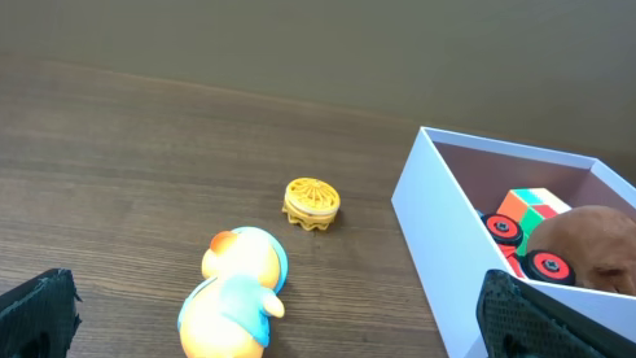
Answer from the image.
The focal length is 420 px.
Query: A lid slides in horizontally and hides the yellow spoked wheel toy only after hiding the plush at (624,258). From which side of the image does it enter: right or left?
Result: right
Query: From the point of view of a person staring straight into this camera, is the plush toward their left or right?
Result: left
